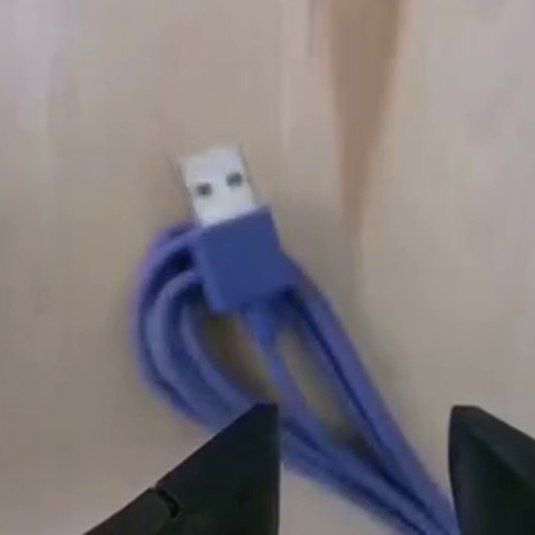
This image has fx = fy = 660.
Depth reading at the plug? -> Around 11.6 centimeters
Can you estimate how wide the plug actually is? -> Around 1.1 centimeters
